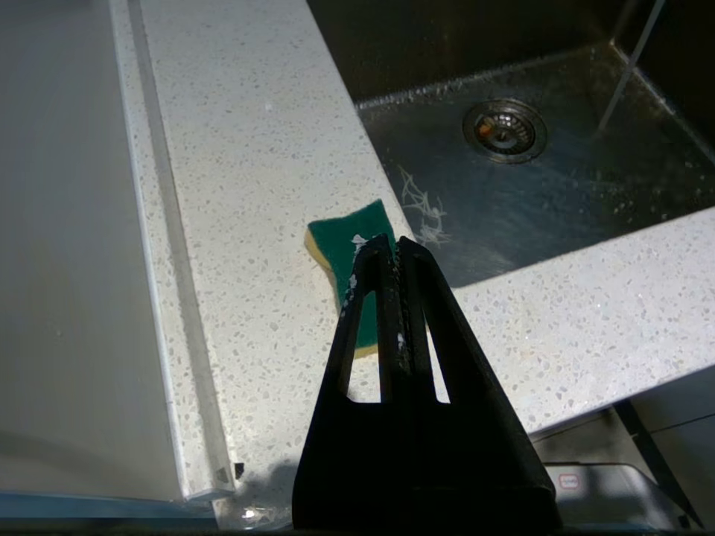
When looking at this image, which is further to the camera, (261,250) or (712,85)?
(712,85)

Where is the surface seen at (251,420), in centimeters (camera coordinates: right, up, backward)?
(-6.0, -8.5, -27.0)

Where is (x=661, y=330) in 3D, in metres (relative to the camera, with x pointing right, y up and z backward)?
(0.188, -0.039, -0.299)

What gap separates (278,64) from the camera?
1.397 feet

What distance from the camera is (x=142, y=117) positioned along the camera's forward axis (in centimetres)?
37.5

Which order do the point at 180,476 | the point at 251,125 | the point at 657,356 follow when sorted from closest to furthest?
the point at 180,476 < the point at 657,356 < the point at 251,125

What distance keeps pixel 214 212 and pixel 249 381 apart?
5.03 inches

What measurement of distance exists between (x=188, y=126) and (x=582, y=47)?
0.607 metres

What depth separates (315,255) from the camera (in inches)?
12.57

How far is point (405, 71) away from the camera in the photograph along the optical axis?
67.9 centimetres

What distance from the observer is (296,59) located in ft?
1.408

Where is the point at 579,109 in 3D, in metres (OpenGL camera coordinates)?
(0.308, 0.220, -0.675)

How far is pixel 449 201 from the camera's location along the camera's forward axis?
60.6 cm

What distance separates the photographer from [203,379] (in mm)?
267

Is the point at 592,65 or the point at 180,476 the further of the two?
the point at 592,65

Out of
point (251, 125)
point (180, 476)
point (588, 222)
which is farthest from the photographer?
point (588, 222)

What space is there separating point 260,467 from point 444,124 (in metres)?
0.540

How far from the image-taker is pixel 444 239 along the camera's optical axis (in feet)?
1.906

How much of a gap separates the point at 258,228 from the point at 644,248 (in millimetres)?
262

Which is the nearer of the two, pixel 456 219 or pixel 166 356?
pixel 166 356

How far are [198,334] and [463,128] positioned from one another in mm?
502

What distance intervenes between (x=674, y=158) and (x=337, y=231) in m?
0.538

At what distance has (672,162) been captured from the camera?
2.053 ft
